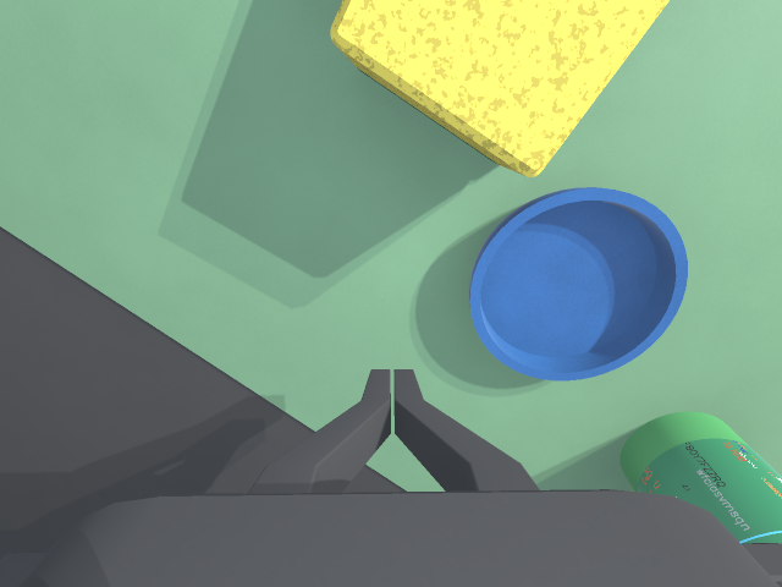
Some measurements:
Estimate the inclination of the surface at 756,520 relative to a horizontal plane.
90 degrees
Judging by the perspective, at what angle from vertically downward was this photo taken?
24 degrees
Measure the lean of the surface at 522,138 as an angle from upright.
90 degrees
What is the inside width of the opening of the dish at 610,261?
6 cm
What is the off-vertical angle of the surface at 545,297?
90 degrees
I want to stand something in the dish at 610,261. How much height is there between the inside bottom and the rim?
1 cm
